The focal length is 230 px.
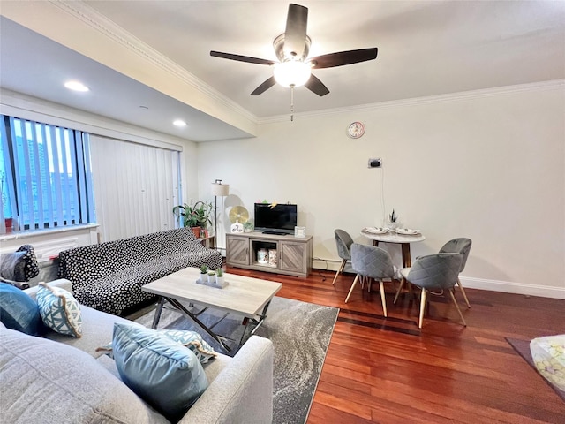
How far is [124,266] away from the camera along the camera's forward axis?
8.46 ft

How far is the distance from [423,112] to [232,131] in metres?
2.85

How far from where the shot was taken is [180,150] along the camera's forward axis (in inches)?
170

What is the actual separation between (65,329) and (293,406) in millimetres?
1433

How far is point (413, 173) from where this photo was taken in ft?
10.8

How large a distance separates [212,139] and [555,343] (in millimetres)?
5075

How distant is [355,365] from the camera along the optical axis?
1.78m

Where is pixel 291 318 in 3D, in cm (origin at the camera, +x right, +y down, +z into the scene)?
(10, 112, 240)

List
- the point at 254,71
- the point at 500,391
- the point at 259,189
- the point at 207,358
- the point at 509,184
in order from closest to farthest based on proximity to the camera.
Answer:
the point at 207,358
the point at 500,391
the point at 254,71
the point at 509,184
the point at 259,189

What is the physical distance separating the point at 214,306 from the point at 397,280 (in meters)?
2.84

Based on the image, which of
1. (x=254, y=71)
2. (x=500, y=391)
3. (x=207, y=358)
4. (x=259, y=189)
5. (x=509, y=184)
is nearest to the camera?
(x=207, y=358)

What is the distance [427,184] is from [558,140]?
1429 millimetres

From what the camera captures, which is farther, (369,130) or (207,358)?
(369,130)

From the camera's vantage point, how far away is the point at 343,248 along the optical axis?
10.3 feet

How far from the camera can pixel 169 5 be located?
159 cm

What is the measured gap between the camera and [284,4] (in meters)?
1.57

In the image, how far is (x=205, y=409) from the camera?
2.49ft

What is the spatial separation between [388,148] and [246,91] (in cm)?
219

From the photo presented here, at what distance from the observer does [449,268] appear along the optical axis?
2.20 meters

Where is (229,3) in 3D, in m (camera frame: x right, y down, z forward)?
(-0.36, -1.44, 1.58)

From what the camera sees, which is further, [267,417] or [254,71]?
[254,71]

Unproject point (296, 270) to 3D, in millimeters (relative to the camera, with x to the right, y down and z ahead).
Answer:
(216, 927, 3588)

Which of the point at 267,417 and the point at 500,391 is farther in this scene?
the point at 500,391
